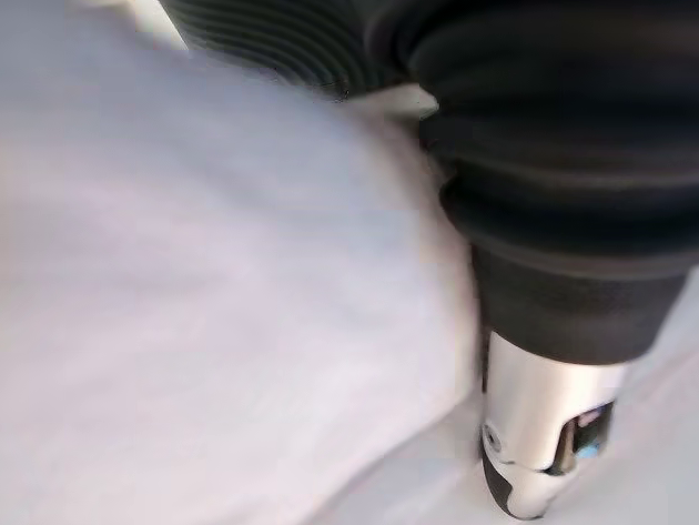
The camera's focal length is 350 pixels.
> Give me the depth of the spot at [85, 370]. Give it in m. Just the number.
0.062
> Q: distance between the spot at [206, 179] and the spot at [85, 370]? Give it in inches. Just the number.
1.6
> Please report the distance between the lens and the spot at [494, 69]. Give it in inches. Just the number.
2.1
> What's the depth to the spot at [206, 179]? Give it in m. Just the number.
0.065
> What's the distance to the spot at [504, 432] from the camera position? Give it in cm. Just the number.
8.5
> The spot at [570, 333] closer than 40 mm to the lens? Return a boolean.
false
